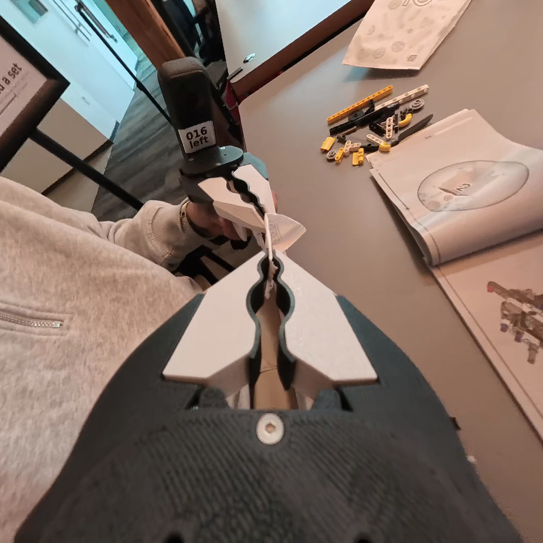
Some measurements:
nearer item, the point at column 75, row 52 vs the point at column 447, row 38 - The point at column 447, row 38
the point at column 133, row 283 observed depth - 0.251 m
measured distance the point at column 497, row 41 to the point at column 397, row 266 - 0.359 m
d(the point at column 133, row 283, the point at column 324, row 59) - 0.581 m
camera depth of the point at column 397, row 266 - 0.253 m
